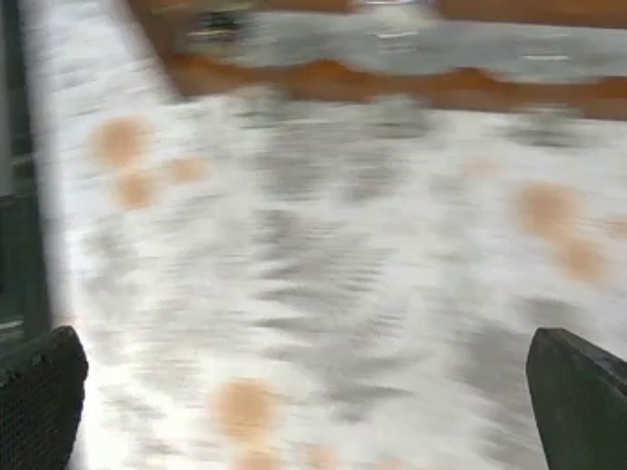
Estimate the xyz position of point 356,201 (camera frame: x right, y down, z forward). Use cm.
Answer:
(3.0, -2.3, 54.4)

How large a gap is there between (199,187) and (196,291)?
0.251 feet

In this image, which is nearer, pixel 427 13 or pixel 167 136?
pixel 427 13

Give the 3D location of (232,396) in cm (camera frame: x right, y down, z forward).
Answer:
(-5.4, 10.6, 51.2)

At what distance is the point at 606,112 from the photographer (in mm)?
537

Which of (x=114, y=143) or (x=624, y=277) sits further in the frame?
(x=114, y=143)

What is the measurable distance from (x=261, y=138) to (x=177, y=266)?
0.361 ft

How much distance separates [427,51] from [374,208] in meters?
0.112

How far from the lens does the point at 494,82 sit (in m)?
0.529

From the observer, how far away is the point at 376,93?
54.4 cm

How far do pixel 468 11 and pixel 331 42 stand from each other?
0.408 ft

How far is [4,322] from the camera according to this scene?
53.8 cm

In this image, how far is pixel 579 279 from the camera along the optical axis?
0.513 metres

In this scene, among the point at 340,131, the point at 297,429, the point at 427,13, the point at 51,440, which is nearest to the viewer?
the point at 51,440

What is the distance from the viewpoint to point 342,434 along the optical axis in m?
0.498

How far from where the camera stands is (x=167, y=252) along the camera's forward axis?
21.54 inches

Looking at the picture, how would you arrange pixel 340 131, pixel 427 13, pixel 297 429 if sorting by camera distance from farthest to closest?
1. pixel 340 131
2. pixel 297 429
3. pixel 427 13

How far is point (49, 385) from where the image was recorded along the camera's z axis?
12.9 centimetres

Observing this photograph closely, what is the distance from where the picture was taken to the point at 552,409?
0.139 metres

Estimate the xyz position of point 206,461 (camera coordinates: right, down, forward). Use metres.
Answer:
(-0.069, 0.146, 0.501)

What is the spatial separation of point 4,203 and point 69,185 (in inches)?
1.92

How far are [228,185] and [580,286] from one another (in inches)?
9.84

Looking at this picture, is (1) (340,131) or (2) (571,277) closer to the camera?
(2) (571,277)
